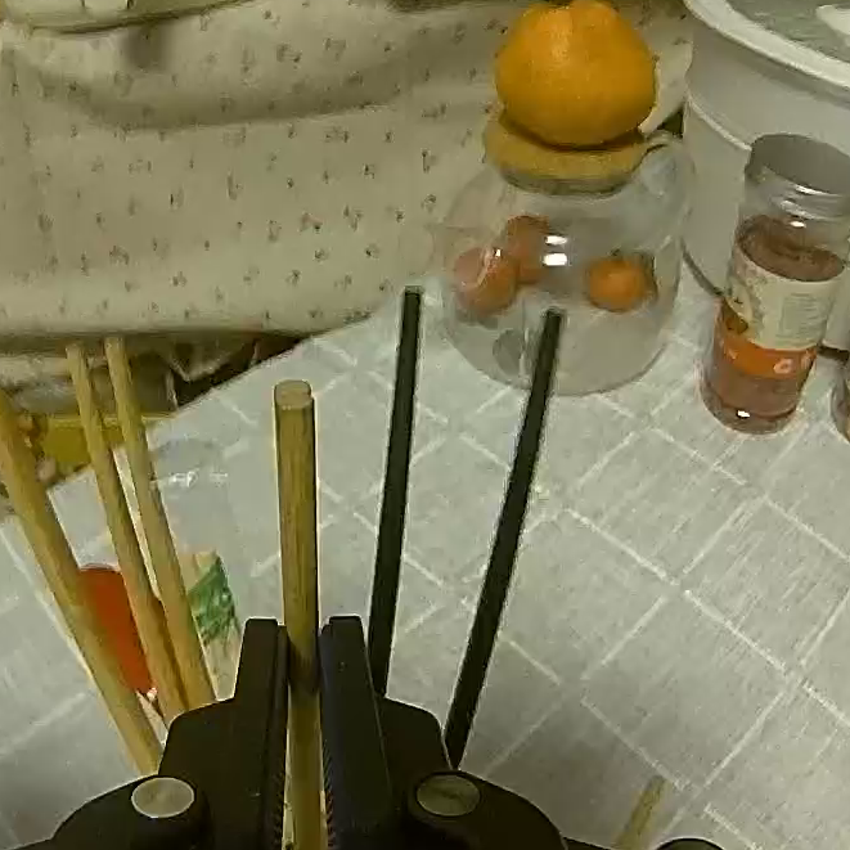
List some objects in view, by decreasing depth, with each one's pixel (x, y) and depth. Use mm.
1. orange fruit: [485, 280]; 394 mm
2. orange fruit: [614, 283]; 381 mm
3. clear glass jar: [594, 237]; 364 mm

